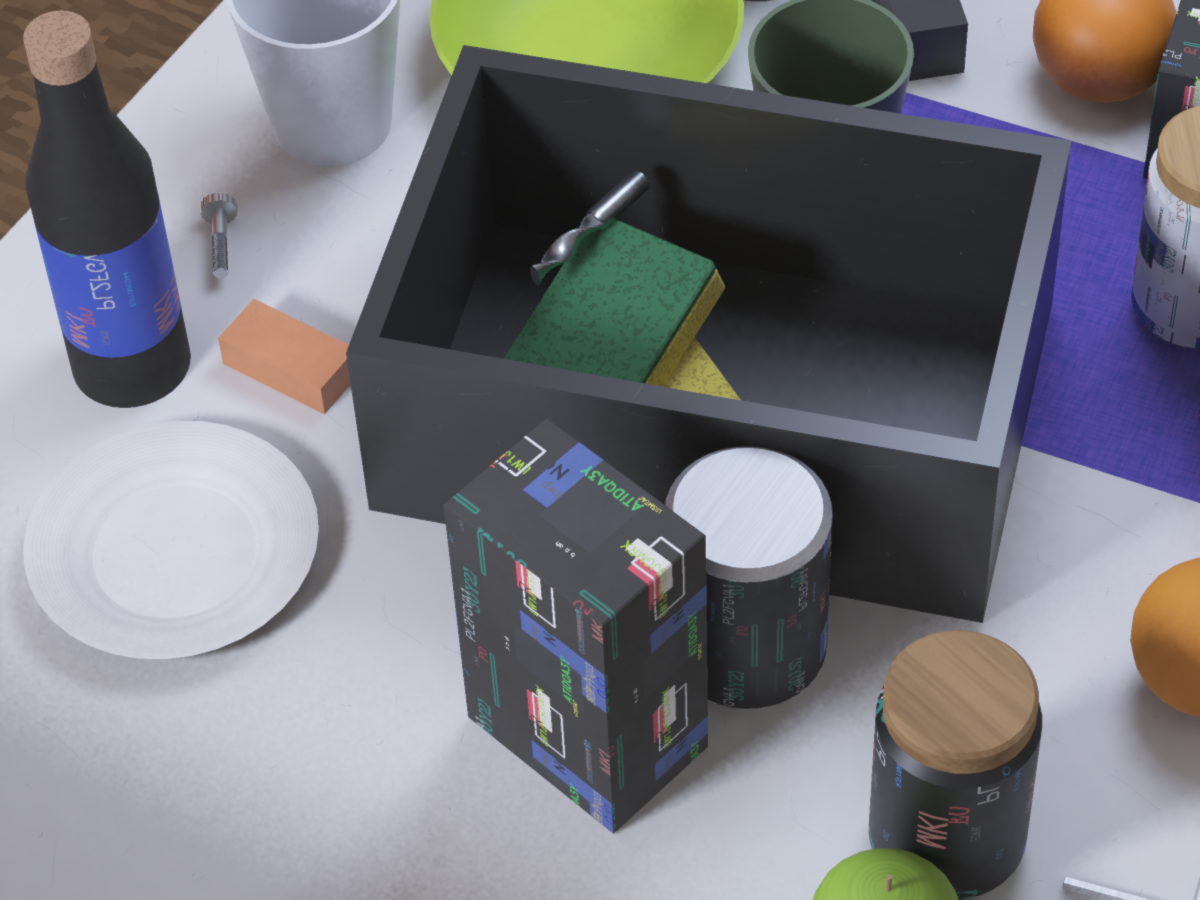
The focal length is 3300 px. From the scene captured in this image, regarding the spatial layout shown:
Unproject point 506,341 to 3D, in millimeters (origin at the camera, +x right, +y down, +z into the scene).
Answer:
(-47, -54, 1653)

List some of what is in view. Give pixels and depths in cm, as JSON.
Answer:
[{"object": "plate", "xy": [170, 539], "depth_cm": 158.3}]

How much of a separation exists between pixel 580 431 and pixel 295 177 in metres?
0.304

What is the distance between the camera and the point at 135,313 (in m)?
1.586

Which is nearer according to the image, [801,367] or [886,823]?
[886,823]

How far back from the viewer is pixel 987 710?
137.3cm

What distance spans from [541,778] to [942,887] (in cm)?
20.2

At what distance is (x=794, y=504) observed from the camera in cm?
145.2

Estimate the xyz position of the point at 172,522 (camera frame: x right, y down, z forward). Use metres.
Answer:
(-0.206, 0.035, 1.589)

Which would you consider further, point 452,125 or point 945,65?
point 945,65

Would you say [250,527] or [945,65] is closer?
[250,527]

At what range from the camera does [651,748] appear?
57.36 inches

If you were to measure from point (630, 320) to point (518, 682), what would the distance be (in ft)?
0.709

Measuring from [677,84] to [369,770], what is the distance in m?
0.365

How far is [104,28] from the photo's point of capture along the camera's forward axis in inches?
117.15

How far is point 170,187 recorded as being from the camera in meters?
1.728

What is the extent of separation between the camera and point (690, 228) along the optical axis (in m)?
1.664

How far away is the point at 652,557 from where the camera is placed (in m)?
1.369
